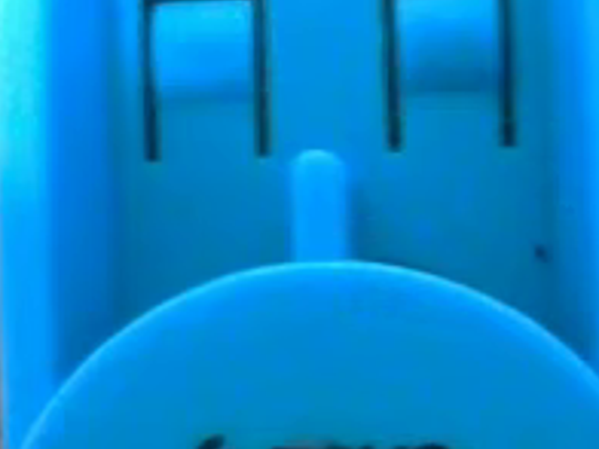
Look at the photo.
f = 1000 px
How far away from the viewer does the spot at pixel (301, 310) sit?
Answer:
7.1 centimetres
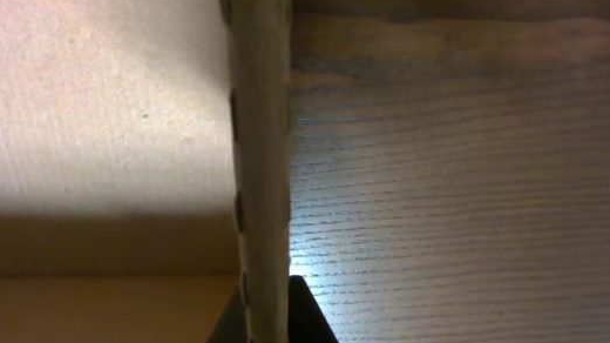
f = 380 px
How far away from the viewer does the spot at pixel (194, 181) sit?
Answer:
15.1 centimetres
